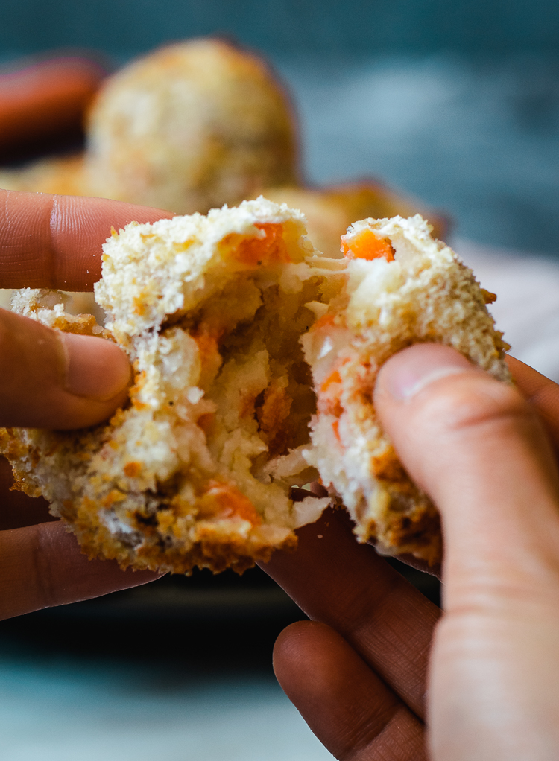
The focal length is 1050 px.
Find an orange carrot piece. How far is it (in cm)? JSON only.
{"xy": [264, 247], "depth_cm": 20.5}
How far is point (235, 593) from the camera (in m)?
0.305
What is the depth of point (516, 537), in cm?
17.6
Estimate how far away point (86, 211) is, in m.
0.257
